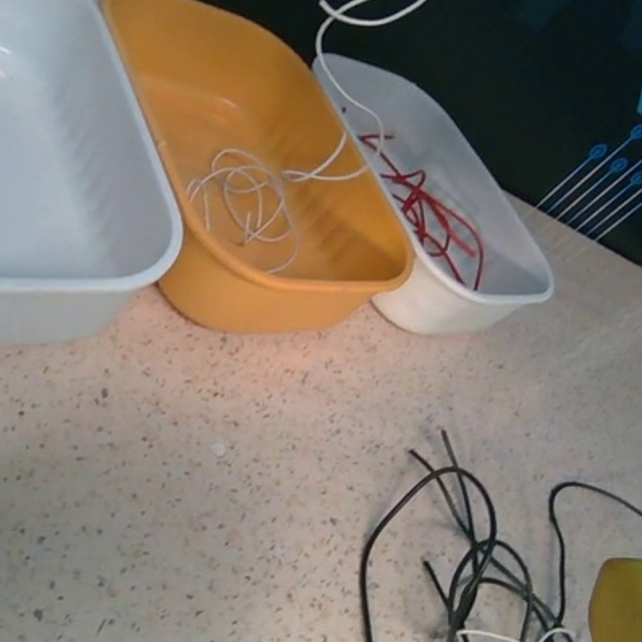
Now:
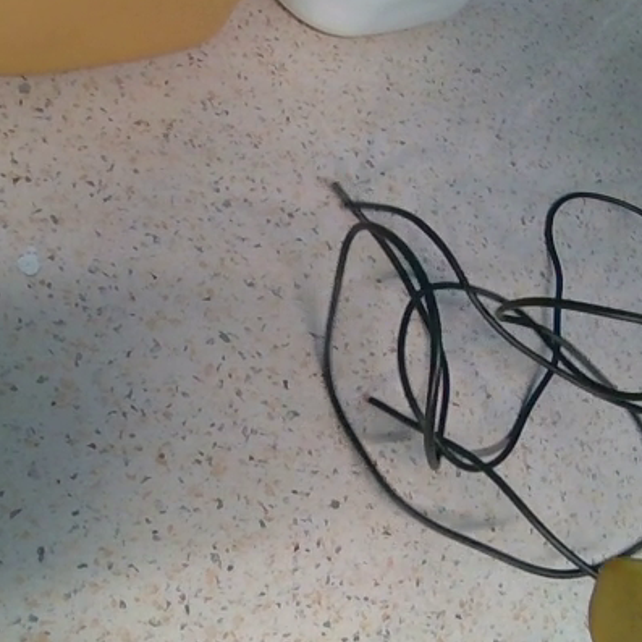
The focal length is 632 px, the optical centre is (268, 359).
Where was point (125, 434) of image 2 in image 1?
[268, 574]
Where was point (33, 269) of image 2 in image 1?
[220, 453]
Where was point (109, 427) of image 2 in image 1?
[258, 567]
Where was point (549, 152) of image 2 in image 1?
[552, 431]
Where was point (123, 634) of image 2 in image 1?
out of view
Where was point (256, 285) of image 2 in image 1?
[354, 489]
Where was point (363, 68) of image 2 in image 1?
[425, 355]
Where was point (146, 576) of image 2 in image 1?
out of view
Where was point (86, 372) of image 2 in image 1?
[247, 527]
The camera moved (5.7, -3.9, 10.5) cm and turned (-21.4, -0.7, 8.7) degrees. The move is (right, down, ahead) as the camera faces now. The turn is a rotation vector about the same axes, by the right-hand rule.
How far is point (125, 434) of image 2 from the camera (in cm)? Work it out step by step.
Same point in image 1: (268, 574)
Lens distortion: small
Corrected for the turn = (268, 574) rotated by (21.4, 0.7, -8.7) degrees = (289, 328)
Parallax in x = 289 - 125 = 164 px
Pixels from centre = 289 - 268 = 21 px
Depth = (focal length · move right - pixels from centre · move ahead) / parallax = (632 · 5.7 - 21 · 10.5) / 164 = (3602.4 - 220.5) / 164 = 3381.9 / 164 = 20.6 cm
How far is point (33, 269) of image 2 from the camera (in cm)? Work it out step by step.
Same point in image 1: (220, 453)
Lens distortion: small
Corrected for the turn = (220, 453) rotated by (21.4, 0.7, -8.7) degrees = (224, 221)
Parallax in x = 224 - 33 = 191 px
Pixels from centre = 224 - 268 = -44 px
Depth = (focal length · move right - pixels from centre · move ahead) / parallax = (632 · 5.7 - (-44) · 10.5) / 191 = (3602.4 - (-462)) / 191 = 4064.4 / 191 = 21.3 cm
